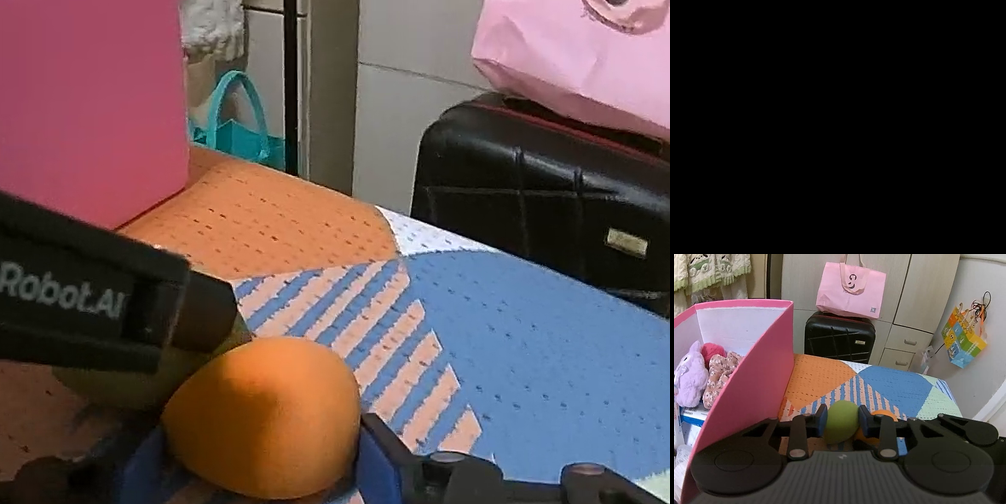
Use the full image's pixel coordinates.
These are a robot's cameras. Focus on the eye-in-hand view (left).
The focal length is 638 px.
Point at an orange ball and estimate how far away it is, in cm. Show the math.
Location: (262, 418)
Endpoints: (160, 418), (359, 418)
Size in the image = 359 − 160 = 199 px
Physical size ≈ 4.7 cm
Distance from the camera = focal length × physical size / size in the image = 638 × 4.7 / 199 = 15.1 cm
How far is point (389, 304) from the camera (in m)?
0.221
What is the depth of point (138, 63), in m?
0.233
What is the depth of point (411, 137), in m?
0.962
